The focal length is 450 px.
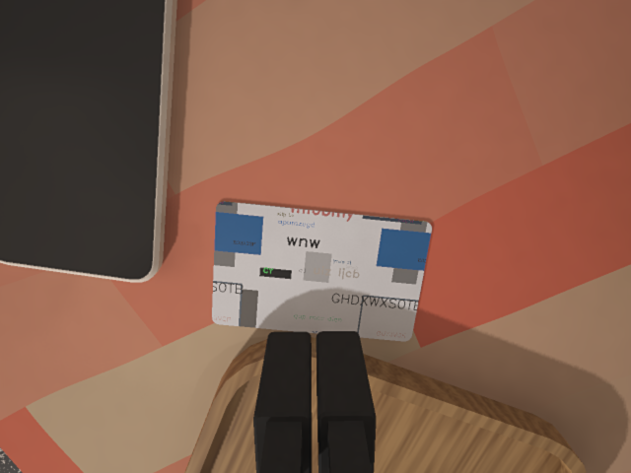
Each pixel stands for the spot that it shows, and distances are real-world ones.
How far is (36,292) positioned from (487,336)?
192mm

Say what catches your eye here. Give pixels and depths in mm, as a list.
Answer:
- phone [85, 135]: 160 mm
- card [317, 270]: 183 mm

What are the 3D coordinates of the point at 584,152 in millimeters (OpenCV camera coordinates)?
(102, -32, 169)

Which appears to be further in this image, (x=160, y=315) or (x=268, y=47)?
(x=160, y=315)

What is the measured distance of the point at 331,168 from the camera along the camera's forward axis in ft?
0.56

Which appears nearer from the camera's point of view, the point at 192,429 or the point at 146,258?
the point at 146,258

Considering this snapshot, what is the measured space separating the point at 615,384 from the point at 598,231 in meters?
0.07

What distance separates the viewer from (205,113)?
16.6cm

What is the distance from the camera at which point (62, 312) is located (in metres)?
0.19

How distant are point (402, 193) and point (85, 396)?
0.17m

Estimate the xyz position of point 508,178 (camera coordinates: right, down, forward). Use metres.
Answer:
(0.075, -0.022, 0.173)

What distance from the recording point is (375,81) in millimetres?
162

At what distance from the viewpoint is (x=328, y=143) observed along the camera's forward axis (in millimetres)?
169

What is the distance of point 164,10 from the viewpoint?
0.15 metres

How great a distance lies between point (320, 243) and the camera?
18.0cm

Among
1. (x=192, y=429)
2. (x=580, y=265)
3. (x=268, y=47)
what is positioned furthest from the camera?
(x=192, y=429)

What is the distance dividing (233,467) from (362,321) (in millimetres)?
96

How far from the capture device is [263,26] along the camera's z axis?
15.7 cm
